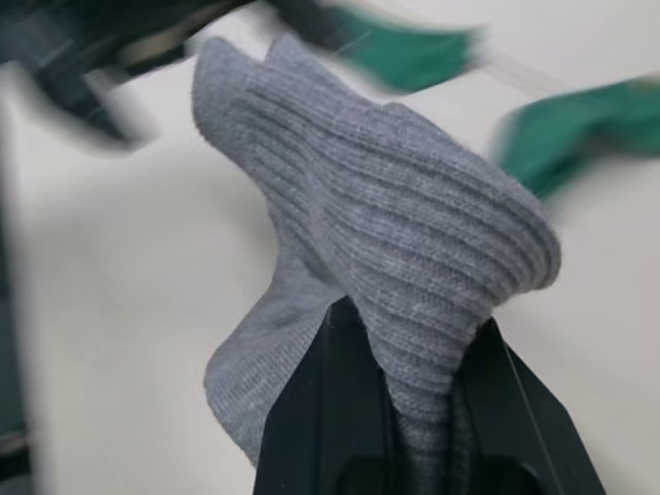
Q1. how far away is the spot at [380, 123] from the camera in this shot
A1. Depth: 68 mm.

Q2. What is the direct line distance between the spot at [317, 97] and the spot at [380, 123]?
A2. Approximately 16 mm.

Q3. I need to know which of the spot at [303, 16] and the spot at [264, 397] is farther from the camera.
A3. The spot at [303, 16] is further away.

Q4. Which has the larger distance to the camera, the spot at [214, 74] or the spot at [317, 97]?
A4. The spot at [214, 74] is further away.

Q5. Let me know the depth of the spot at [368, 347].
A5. I'd say 66 mm.

